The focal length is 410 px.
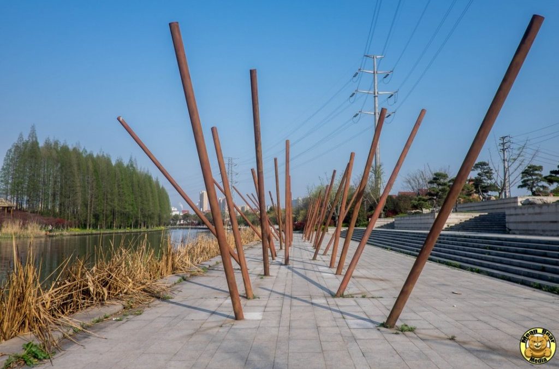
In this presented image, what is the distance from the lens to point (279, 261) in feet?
36.1

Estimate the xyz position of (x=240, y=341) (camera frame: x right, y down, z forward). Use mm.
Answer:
(-363, 1464, 3799)

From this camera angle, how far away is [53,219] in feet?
119

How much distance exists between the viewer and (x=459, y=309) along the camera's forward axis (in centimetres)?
508

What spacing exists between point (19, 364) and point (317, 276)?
5656mm

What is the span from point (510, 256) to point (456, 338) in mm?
5893

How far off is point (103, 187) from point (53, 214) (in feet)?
18.7

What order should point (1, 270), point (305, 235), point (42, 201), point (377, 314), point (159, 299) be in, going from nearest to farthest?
point (377, 314) < point (159, 299) < point (1, 270) < point (305, 235) < point (42, 201)

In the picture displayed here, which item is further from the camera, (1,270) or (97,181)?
(97,181)

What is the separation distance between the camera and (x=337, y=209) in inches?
1537

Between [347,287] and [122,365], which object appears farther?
[347,287]

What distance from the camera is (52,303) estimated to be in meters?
4.62

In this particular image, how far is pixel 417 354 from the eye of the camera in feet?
11.1

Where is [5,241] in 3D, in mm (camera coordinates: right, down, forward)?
(-15996, 3311, 23797)

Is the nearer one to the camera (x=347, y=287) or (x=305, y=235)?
(x=347, y=287)

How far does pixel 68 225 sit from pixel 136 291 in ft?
117

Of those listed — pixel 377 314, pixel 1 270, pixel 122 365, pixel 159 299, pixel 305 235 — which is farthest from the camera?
pixel 305 235

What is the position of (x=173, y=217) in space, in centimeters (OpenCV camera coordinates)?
(-1989, 624, 7644)

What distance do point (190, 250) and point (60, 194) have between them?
3489 cm

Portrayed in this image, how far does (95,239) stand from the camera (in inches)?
1011

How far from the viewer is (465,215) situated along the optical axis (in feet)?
75.1

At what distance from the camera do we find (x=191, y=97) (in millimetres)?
4434

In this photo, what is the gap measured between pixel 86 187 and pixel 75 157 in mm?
3234
